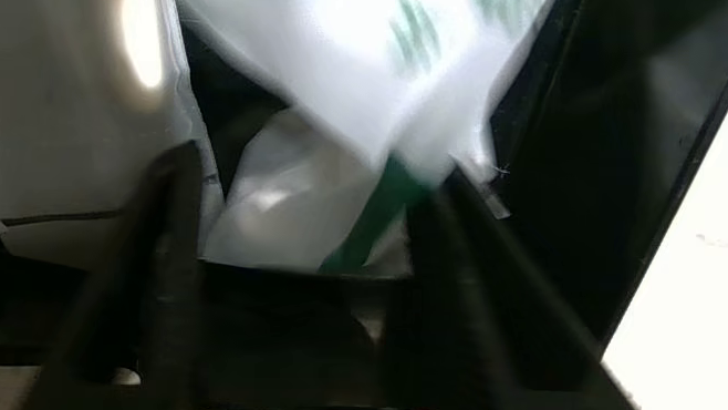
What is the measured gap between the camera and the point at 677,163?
0.123 m

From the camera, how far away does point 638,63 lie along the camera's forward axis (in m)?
0.130

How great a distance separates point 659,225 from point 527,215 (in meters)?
0.032

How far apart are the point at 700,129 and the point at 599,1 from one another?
0.031 metres

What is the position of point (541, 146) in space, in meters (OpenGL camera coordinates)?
(0.034, 0.012, -0.151)

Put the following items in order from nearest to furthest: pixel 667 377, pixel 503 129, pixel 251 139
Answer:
pixel 251 139
pixel 503 129
pixel 667 377

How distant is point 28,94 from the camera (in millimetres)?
108

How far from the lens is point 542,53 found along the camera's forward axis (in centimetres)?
14.6

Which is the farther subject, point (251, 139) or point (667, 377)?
point (667, 377)

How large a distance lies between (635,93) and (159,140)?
0.081 m

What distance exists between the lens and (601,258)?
0.447 feet

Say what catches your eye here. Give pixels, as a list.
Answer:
- blurred white sachet (420, 7)

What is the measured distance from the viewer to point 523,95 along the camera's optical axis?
150 millimetres

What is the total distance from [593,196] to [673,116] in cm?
2.0

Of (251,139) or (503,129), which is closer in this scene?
(251,139)

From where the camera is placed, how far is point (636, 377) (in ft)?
0.704

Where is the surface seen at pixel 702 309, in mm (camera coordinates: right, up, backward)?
(91, -29, -216)

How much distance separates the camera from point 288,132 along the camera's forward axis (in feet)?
0.336
